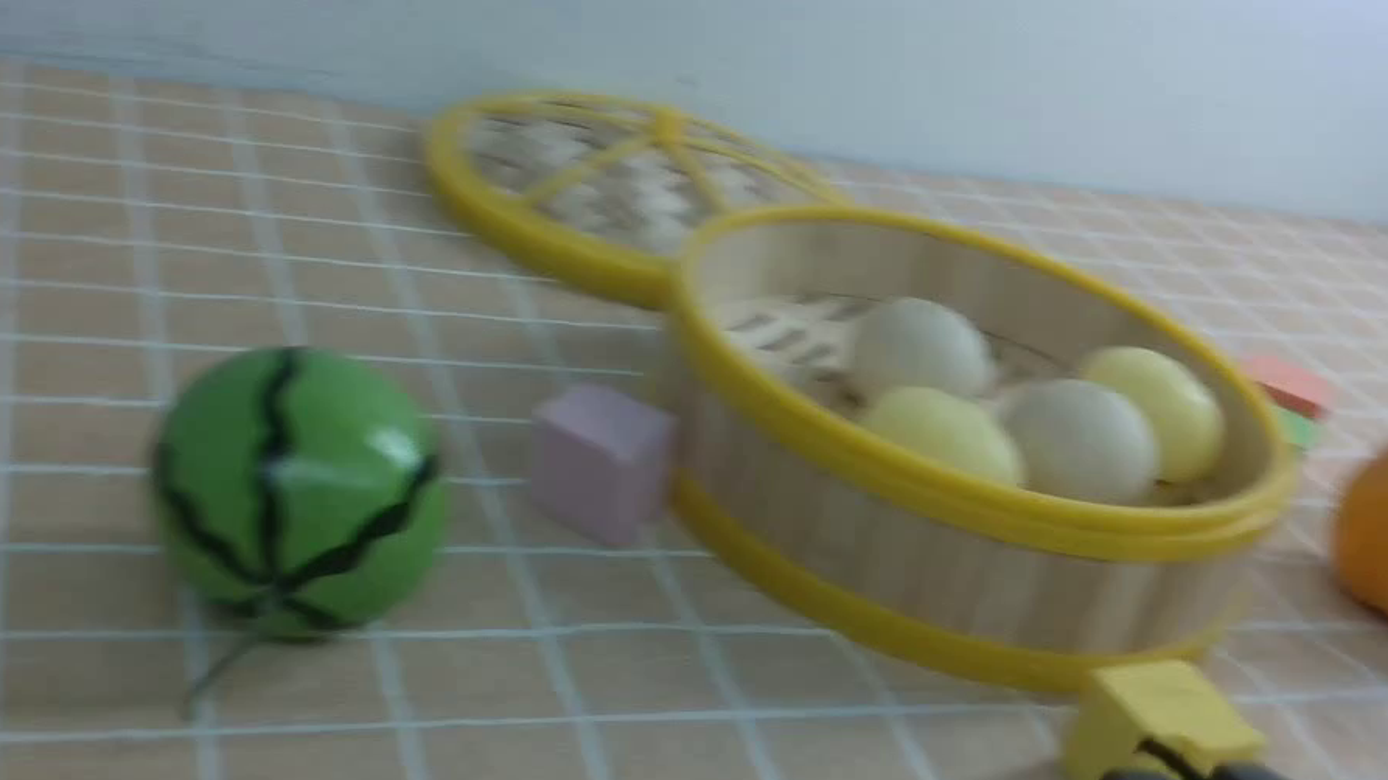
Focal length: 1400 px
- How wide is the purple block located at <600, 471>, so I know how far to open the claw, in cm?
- 4.7 cm
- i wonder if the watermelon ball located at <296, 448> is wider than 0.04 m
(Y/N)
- Y
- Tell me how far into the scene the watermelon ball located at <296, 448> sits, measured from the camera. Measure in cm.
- 33.7 cm
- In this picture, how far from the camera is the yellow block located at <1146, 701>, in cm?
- 38.8 cm
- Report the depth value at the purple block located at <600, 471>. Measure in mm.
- 437 mm
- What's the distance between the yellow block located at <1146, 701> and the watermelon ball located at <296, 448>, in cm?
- 23.8 cm
